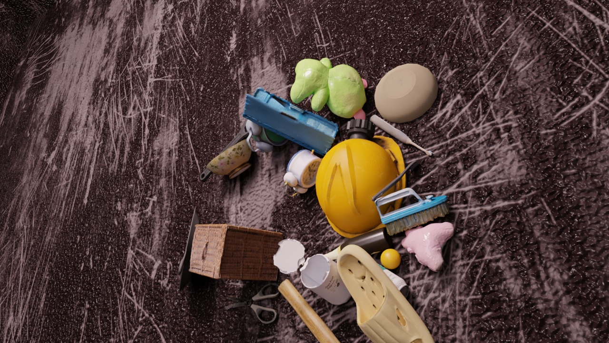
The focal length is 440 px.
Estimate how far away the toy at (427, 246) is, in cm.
84.7
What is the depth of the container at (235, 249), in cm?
100.1
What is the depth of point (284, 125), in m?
1.00
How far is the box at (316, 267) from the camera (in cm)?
90.9
